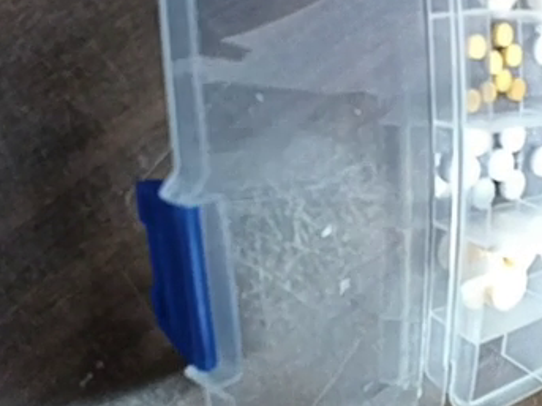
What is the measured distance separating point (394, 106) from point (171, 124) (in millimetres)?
49

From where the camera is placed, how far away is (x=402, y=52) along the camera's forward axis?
0.361 feet

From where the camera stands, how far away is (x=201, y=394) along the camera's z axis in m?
0.115

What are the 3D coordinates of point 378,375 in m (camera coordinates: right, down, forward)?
(0.027, 0.044, 0.129)

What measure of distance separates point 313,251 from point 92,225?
4.6 centimetres

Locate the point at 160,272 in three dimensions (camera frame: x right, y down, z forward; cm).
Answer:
(-1.6, 1.0, 7.6)

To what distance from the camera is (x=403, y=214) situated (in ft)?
0.393

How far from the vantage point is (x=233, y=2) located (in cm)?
9.5

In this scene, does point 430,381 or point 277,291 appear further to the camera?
point 430,381

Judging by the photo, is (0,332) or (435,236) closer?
(0,332)

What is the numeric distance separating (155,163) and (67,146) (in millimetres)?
17

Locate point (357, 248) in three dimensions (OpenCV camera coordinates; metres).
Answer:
(0.019, 0.010, 0.117)

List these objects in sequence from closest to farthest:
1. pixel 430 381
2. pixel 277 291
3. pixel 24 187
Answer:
pixel 24 187
pixel 277 291
pixel 430 381

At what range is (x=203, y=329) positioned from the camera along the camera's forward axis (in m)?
0.073

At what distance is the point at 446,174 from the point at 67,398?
9.8 centimetres

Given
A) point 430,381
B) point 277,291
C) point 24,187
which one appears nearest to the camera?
point 24,187

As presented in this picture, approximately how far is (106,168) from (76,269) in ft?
0.068

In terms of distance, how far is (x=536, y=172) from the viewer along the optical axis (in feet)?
0.435

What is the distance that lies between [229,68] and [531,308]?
0.101m

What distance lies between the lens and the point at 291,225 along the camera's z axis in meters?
0.110

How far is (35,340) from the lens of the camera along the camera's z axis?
98 mm

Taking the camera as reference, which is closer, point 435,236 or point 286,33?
point 286,33

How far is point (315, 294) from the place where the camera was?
0.116 m
